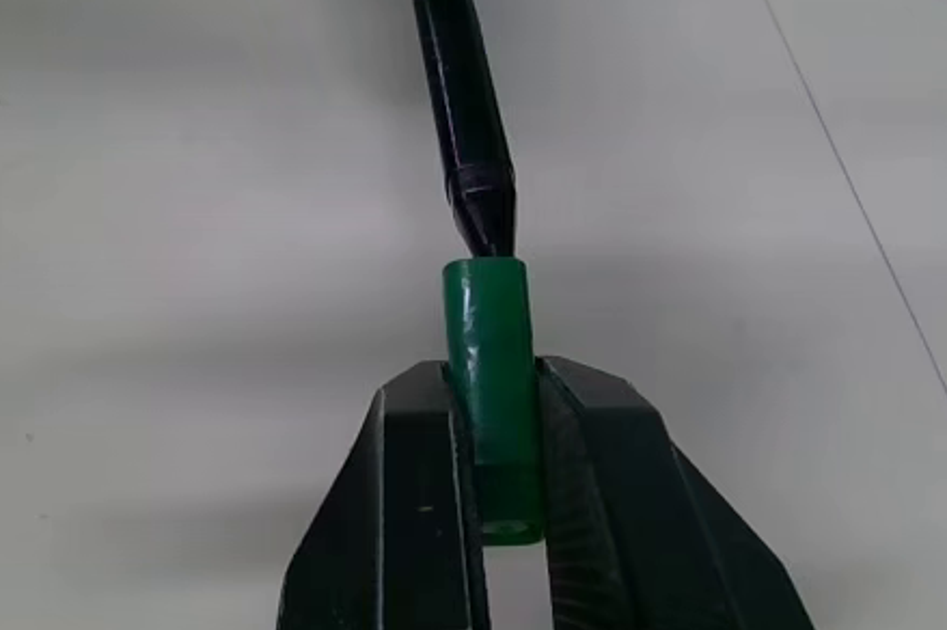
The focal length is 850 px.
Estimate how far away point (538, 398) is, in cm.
9.5
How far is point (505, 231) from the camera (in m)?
0.111
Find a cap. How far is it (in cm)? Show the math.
Location: (484, 372)
Edges: (481, 257), (509, 544)
Span in pixels = sqrt((509 - 481)^2 + (544 - 257)^2) = 288 px
Physical span: about 3.4 cm
Depth = focal length * physical span / span in pixels = 850 * 3.4 / 288 = 10.0 cm
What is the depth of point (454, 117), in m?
0.117
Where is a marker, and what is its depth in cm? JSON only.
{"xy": [454, 67], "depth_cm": 12.1}
